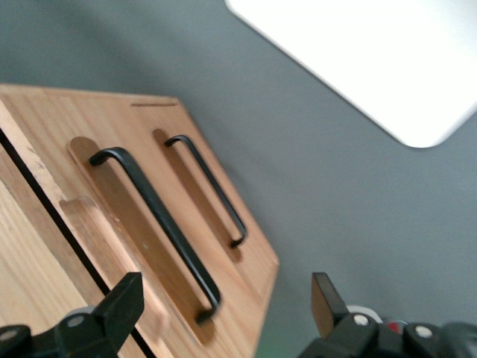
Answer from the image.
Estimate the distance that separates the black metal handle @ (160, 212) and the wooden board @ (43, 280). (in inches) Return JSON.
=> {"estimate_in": 3.5}
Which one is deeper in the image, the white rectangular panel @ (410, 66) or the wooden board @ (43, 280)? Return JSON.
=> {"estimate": "white rectangular panel"}
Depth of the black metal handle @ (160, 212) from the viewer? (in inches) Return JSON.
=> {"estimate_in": 9.3}
